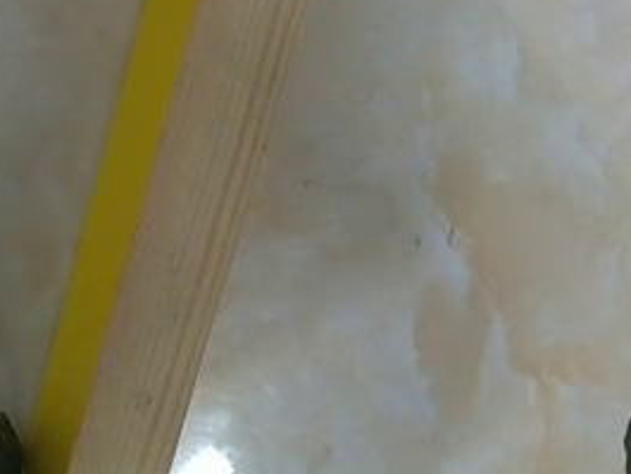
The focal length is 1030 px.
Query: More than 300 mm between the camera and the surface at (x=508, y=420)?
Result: No.
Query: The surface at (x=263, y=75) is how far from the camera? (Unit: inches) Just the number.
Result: 5.9
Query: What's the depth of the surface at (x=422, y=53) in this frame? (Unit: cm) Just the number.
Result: 16.7
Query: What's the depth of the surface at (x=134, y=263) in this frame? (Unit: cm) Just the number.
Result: 14.3
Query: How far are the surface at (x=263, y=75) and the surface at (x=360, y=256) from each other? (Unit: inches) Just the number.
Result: 1.4
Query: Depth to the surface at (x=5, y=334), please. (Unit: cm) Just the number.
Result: 14.7
